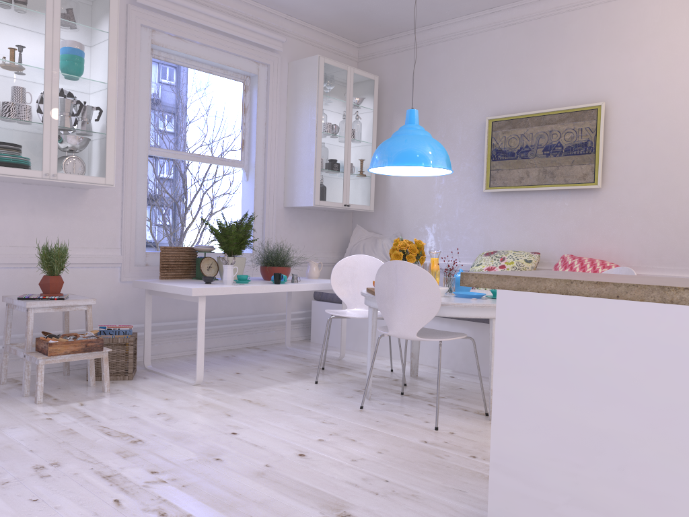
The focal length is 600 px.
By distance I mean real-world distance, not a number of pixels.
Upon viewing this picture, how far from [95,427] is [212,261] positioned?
1.74 m

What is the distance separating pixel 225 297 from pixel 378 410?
2.15m

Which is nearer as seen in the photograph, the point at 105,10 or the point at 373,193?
the point at 105,10

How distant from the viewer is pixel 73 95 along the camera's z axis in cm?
365

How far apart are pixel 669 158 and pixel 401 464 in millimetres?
3027

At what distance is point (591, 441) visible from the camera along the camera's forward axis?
1.64 metres

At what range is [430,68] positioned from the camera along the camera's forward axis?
5.51 m

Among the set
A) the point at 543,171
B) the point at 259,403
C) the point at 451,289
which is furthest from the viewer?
the point at 543,171

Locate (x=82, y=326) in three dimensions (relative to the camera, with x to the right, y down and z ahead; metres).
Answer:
(-1.82, 0.48, 4.15)

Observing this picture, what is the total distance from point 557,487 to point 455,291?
7.05ft

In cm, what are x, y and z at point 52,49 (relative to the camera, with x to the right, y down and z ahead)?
(-174, -124, 355)

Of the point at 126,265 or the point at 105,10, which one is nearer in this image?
the point at 105,10

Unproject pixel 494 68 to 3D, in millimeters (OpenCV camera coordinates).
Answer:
(1276, -1613, 5063)

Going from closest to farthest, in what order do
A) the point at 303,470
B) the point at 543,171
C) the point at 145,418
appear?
1. the point at 303,470
2. the point at 145,418
3. the point at 543,171

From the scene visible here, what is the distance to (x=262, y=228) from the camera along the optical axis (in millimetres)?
5335

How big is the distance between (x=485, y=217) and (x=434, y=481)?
315cm

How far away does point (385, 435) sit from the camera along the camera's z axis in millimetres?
2892

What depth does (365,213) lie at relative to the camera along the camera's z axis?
6038 mm

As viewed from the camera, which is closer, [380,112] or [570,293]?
[570,293]

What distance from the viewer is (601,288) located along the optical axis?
1627 mm

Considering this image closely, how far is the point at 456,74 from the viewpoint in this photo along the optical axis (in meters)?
5.32

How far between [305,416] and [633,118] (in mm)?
3159

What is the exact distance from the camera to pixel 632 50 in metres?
4.32
